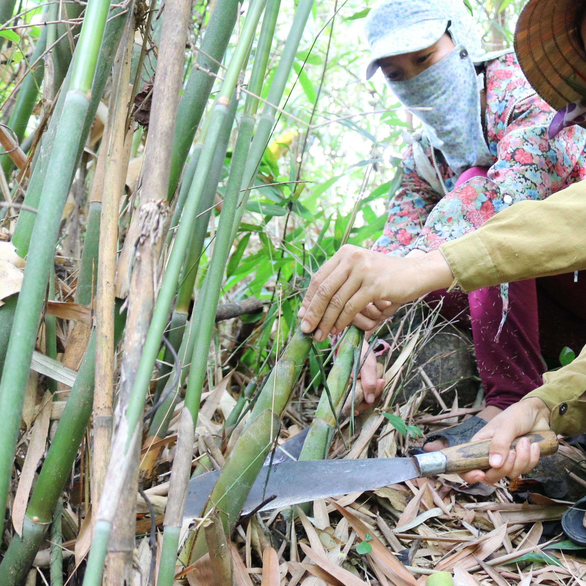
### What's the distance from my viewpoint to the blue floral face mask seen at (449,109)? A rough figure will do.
189 cm

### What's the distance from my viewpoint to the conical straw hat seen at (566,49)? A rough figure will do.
156 cm

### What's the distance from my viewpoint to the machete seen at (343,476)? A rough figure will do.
123 cm

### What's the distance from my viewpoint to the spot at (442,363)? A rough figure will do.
178 cm

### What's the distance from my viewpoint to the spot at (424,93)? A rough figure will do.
192 cm

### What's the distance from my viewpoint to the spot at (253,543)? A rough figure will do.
121 cm

